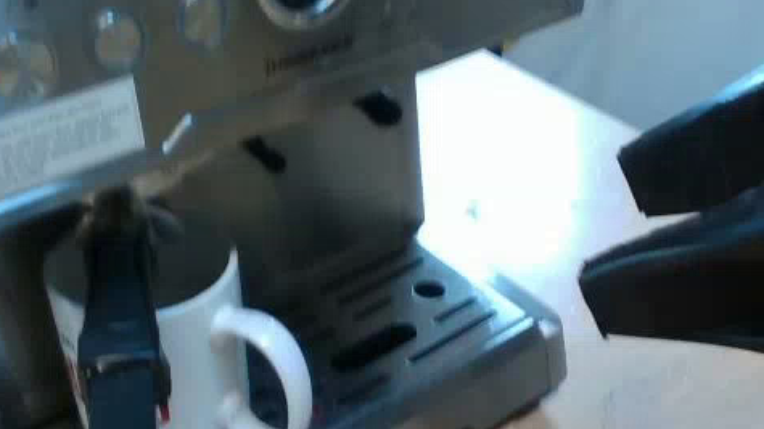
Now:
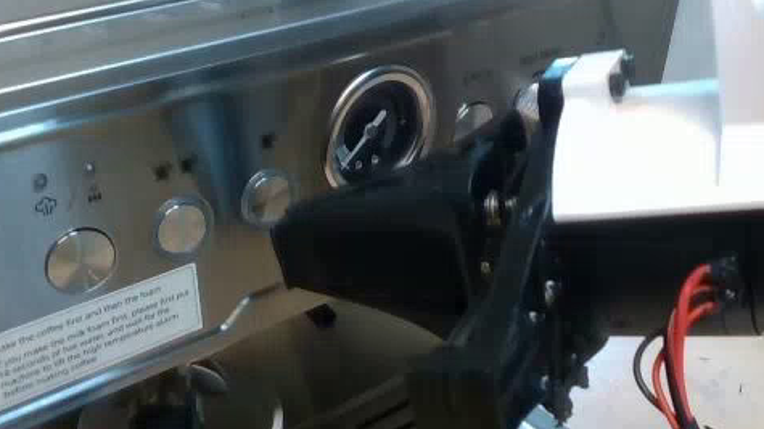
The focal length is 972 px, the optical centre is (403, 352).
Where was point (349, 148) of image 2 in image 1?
out of view
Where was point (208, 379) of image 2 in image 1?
[166, 224]
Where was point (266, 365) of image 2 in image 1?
[227, 225]
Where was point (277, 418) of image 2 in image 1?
[232, 256]
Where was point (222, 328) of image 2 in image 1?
[164, 149]
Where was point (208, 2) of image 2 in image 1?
out of view
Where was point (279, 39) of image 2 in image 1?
out of view
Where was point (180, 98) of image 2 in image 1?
out of view
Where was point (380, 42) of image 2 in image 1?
out of view
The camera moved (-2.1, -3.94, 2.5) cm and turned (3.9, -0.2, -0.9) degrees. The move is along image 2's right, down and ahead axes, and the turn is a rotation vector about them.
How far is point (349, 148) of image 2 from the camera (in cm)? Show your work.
In image 1: out of view, so can't triangulate
Depth by eye ≈ 30.8 cm
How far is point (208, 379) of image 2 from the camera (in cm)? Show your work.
In image 1: (166, 224)
Lens distortion: small
Without the rotation = (166, 224) rotated by (-3.9, 0.2, 0.9) degrees = (173, 287)
Disparity in y = 287 − 379 = -92 px
Pixels from centre = 287 − 352 = -65 px
Depth = (focal length × move down − pixels from centre × move ahead) ÷ disparity = (972 × (-3.94) − (-65) × 2.5) ÷ (-92) = (-3829.68 − (-162.5)) ÷ (-92) = -3667.18 ÷ (-92) = 39.9 cm
